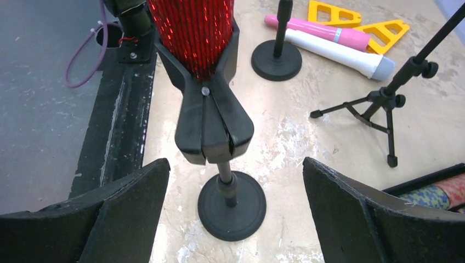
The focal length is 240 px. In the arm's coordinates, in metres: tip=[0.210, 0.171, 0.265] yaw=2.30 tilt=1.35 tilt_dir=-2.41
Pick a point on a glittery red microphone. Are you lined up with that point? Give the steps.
Glittery red microphone: pixel (192, 21)
Where the gripper would land if it went straight down: (233, 176)
Gap right in the picture ≈ -0.016 m
Gap up in the picture ≈ 0.040 m
Picture right, in the arm's axes = (cos(yaw), sin(yaw)) = (cos(2.30), sin(2.30)) = (-0.666, 0.746)
Picture up, in the arm's axes = (-sin(yaw), cos(yaw)) = (-0.746, -0.666)
Move = gap right * picture right + gap up * picture up = -0.016 * (-0.666, 0.746) + 0.040 * (-0.746, -0.666) = (-0.019, -0.039) m
Target = tip + move = (0.210, 0.171) + (-0.019, -0.039) = (0.191, 0.132) m
Distance to move = sqrt((-0.019)^2 + (-0.039)^2) = 0.043 m
Lined up (within 0.02 m)? 0.043 >= 0.02, so no
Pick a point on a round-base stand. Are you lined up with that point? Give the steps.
Round-base stand: pixel (231, 223)
Where the gripper would land if it went straight down: (233, 176)
Gap right in the picture ≈ -0.009 m
Gap up in the picture ≈ 0.016 m (measured in the arm's xy plane; from this camera angle, the point appears below the landing spot)
Picture right, in the arm's axes = (cos(yaw), sin(yaw)) = (cos(2.30), sin(2.30)) = (-0.666, 0.746)
Picture up, in the arm's axes = (-sin(yaw), cos(yaw)) = (-0.746, -0.666)
Move = gap right * picture right + gap up * picture up = -0.009 * (-0.666, 0.746) + 0.016 * (-0.746, -0.666) = (-0.006, -0.017) m
Target = tip + move = (0.210, 0.171) + (-0.006, -0.017) = (0.204, 0.154) m
Distance to move = sqrt((-0.006)^2 + (-0.017)^2) = 0.018 m
Lined up (within 0.02 m)? 0.018 < 0.02, so yes
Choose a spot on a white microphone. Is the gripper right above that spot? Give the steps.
White microphone: pixel (375, 66)
Where the gripper would land if it went straight down: (233, 176)
Gap right in the picture ≈ 0.272 m
Gap up in the picture ≈ 0.297 m
Picture right, in the arm's axes = (cos(yaw), sin(yaw)) = (cos(2.30), sin(2.30)) = (-0.666, 0.746)
Picture up, in the arm's axes = (-sin(yaw), cos(yaw)) = (-0.746, -0.666)
Move = gap right * picture right + gap up * picture up = 0.272 * (-0.666, 0.746) + 0.297 * (-0.746, -0.666) = (-0.403, 0.005) m
Target = tip + move = (0.210, 0.171) + (-0.403, 0.005) = (-0.193, 0.176) m
Distance to move = sqrt((-0.403)^2 + 0.005^2) = 0.403 m
Lined up (within 0.02 m)? 0.403 >= 0.02, so no
